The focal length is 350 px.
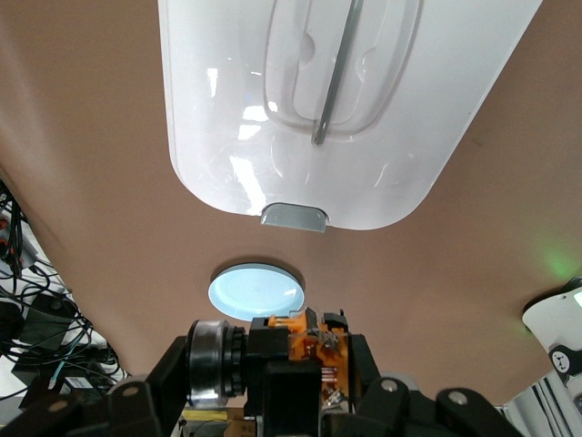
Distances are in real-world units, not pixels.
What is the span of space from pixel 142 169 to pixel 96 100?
0.348 feet

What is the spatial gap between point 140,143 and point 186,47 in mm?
265

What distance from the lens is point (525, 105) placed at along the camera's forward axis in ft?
1.398

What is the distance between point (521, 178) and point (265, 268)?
42.6 cm

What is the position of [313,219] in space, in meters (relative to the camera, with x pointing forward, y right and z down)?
(0.340, 0.019, 0.000)

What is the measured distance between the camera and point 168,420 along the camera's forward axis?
4.83 inches

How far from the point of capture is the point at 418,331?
80.8 cm

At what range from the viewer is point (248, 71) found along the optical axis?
0.815ft

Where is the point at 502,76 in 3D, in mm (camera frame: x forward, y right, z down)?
(401, 241, -166)

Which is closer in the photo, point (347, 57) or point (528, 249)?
point (347, 57)

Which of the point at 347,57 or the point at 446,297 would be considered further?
the point at 446,297

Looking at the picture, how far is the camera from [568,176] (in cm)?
49.9

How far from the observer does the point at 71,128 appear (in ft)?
1.479

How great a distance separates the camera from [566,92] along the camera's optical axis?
1.368 ft

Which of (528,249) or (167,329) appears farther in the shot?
(167,329)

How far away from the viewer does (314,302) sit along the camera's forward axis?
0.729 meters

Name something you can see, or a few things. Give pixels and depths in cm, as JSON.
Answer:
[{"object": "box lid", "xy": [272, 92], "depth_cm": 25.9}]

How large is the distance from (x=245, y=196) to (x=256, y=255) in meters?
0.313
